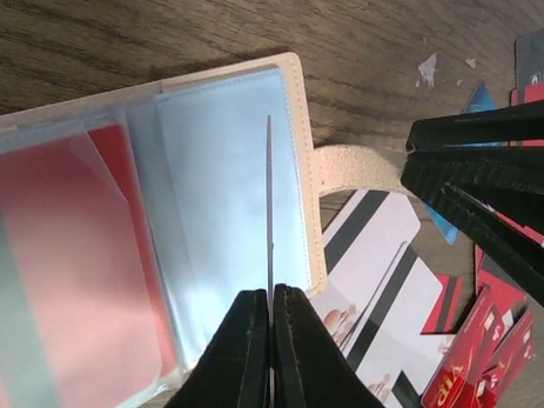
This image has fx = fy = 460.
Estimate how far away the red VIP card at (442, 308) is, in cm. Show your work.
Actual size ≈ 3.5 cm
Endpoints: (436, 333), (452, 276)
Size in the image = √((452 - 436)² + (333 - 276)²) = 59 px
Depth = focal length · actual size / size in the image = 460 · 3.5 / 59 = 27.3 cm
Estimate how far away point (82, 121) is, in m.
0.126
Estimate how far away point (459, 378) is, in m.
0.298
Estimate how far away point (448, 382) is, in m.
0.289
